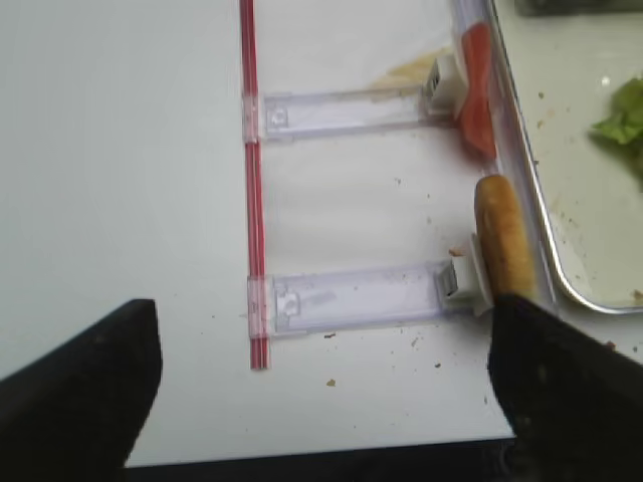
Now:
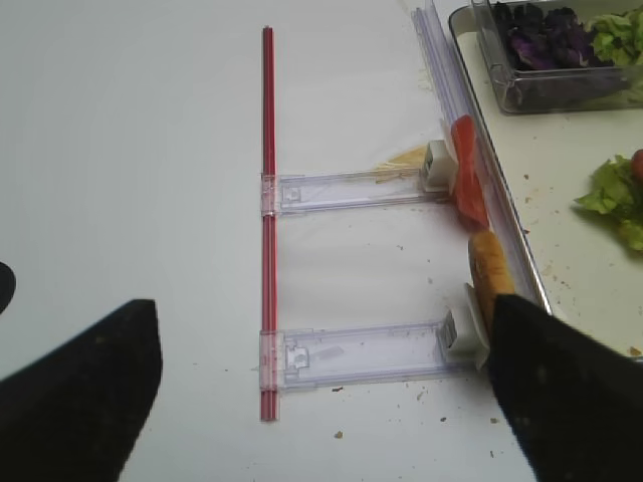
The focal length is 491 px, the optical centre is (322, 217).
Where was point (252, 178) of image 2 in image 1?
[231, 98]
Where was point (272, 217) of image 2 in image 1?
[256, 144]
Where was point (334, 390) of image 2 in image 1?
[326, 336]
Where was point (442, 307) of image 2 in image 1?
[440, 248]
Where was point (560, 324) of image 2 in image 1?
on the gripper
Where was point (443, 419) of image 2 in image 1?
[438, 365]
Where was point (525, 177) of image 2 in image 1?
[540, 95]
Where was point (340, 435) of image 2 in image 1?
[332, 383]
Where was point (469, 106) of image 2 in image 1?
[483, 8]
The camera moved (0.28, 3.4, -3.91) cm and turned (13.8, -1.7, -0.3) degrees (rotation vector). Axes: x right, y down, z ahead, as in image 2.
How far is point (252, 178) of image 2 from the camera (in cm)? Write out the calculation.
Same point in image 1: (231, 98)
Lens distortion: small
With the camera's turn undone = (231, 98) rotated by (-13.8, 1.7, 0.3) degrees = (249, 218)
Parallax in y = 218 - 178 = 40 px
Pixels from centre = 218 - 217 = 1 px
Depth = (focal length * move down - pixels from centre * move ahead) / parallax = (491 * 3.4 - 1 * (-3.91)) / 40 = (1669.4 - (-3.91)) / 40 = 1673.31 / 40 = 41.8 cm
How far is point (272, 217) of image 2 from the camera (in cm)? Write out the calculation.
Same point in image 1: (256, 144)
Lens distortion: small
With the camera's turn undone = (256, 144) rotated by (-13.8, 1.7, 0.3) degrees = (271, 263)
Parallax in y = 263 - 217 = 46 px
Pixels from centre = 263 - 217 = 46 px
Depth = (focal length * move down - pixels from centre * move ahead) / parallax = (491 * 3.4 - 46 * (-3.91)) / 46 = (1669.4 - (-179.86)) / 46 = 1849.26 / 46 = 40.2 cm
